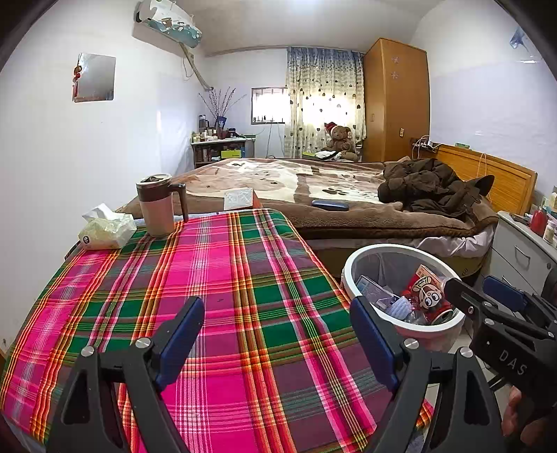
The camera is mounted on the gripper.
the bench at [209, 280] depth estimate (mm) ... 317
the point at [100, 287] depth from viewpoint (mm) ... 271
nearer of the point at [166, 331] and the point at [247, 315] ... point at [166, 331]
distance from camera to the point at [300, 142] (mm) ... 2606
